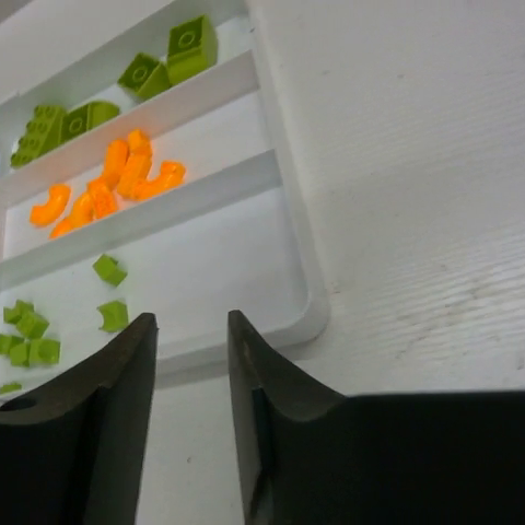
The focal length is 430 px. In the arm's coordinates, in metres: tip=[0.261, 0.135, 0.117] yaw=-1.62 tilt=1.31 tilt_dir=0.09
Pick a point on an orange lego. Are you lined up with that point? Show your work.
Orange lego: at (43, 213)
Going straight down, the gripper lands at: (287, 365)
Gap right in the image ≈ -0.192 m
Gap up in the image ≈ 0.140 m
Image right, in the arm's axes = (cos(yaw), sin(yaw)) = (cos(-1.62), sin(-1.62)) = (-0.049, -0.999)
Image up, in the arm's axes = (-sin(yaw), cos(yaw)) = (0.999, -0.049)
Move = gap right · image right + gap up · image up = -0.192 · (-0.049, -0.999) + 0.140 · (0.999, -0.049) = (0.149, 0.185) m
Target = tip + move = (0.261, 0.135) + (0.149, 0.185) = (0.410, 0.320) m
Distance to move = √(0.149² + 0.185²) = 0.238 m
Lined up (within 0.02 m)? 0.238 ≥ 0.02, so no
